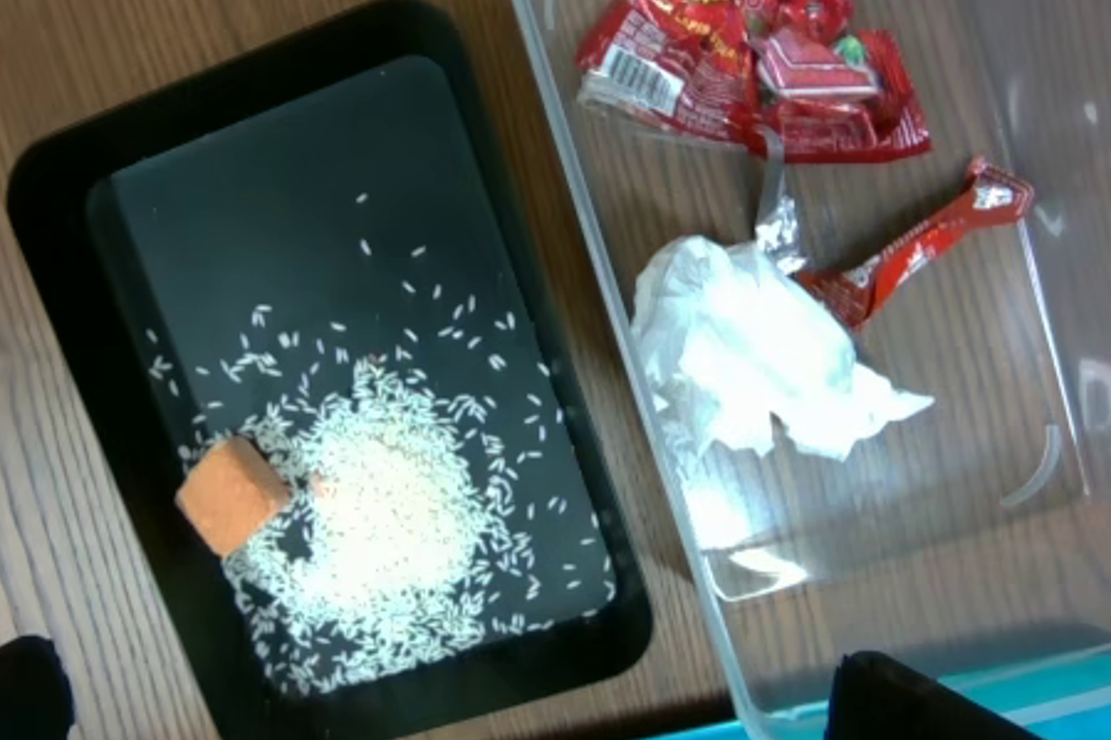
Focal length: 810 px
Q1. How big is the black tray along its longest side? Report lengths in centimetres. Answer in JSON.
A1. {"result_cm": 27.7}

Q2. Which is closer to the camera if you compare the red wrapper @ x=713, y=1 and the black tray? Answer in JSON.
A2. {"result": "red wrapper"}

Q3. Can you measure the red wrapper @ x=713, y=1 to the black tray @ x=120, y=199? Report lengths in centimetres. Answer in JSON.
A3. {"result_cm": 24.9}

Q4. How wide must the gripper open to fit around the black tray? Report lengths in centimetres. Answer in JSON.
A4. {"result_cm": 19.0}

